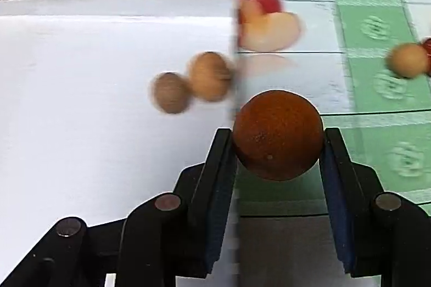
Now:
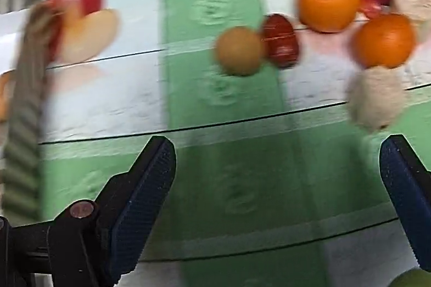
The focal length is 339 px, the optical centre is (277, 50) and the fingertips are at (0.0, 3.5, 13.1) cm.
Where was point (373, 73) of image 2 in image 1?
out of view
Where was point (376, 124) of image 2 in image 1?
out of view
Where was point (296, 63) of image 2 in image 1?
out of view
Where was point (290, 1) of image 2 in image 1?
out of view
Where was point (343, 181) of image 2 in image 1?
out of view
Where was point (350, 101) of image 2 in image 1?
out of view
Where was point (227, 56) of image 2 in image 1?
[400, 64]
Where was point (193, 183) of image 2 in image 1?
[377, 152]
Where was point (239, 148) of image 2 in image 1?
[407, 130]
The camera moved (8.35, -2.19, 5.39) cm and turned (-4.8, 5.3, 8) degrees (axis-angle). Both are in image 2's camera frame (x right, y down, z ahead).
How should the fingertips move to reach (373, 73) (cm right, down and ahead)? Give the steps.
In image 1: out of view, so can't triangulate
Depth: about 14.6 cm
Right of the camera: about 4.3 cm
Down from the camera: about 1.0 cm
From the fingertips = (right, down, depth) - fingertips = (4.3, 1.0, 14.6) - (0.0, 3.5, 13.1) = (4.3, -2.5, 1.5) cm
Would the fingertips close on that exact spot? no
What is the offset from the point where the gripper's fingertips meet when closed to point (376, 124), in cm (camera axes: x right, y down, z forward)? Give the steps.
In image 1: out of view, so can't triangulate
Depth: about 14.5 cm
Right of the camera: about 4.4 cm
Down from the camera: about 3.3 cm
From the fingertips = (right, down, depth) - fingertips = (4.4, 3.3, 14.5) - (0.0, 3.5, 13.1) = (4.4, -0.2, 1.4) cm
Would the fingertips close on that exact spot? maybe
